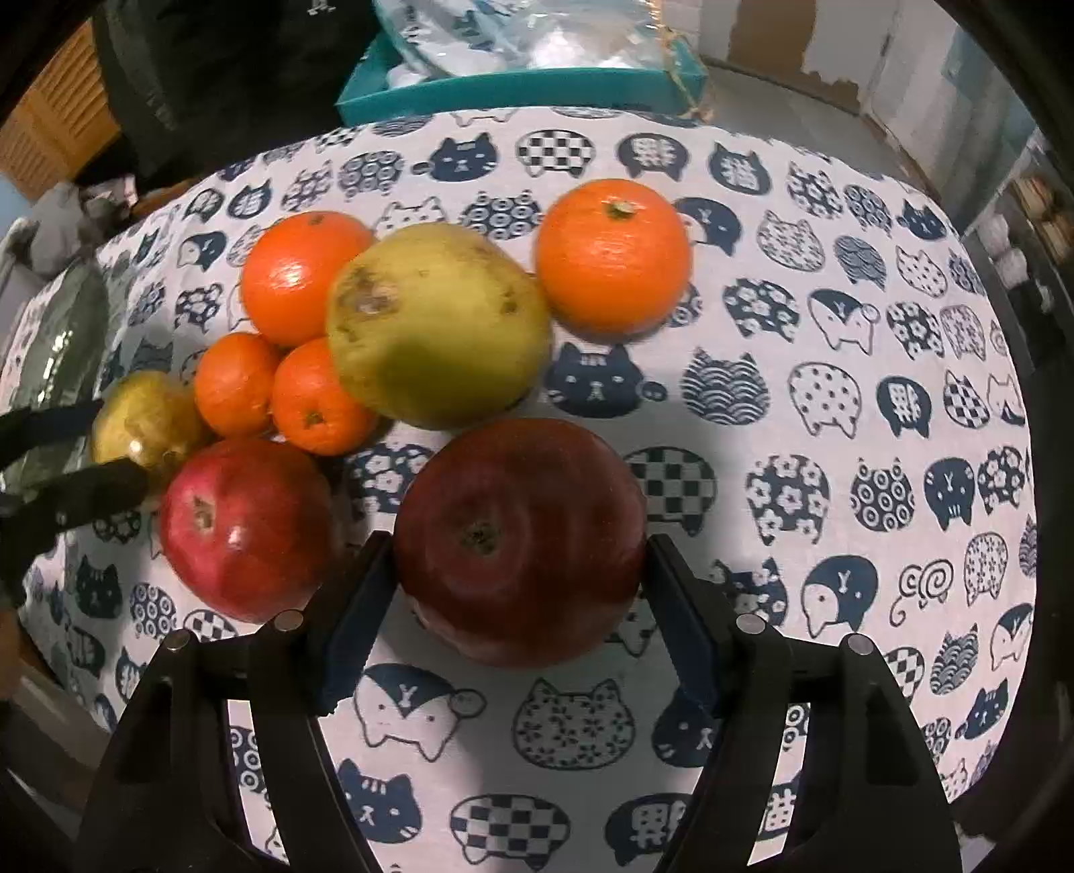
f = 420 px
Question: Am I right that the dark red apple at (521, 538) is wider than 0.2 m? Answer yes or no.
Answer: No.

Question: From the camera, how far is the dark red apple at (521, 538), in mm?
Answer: 86 mm.

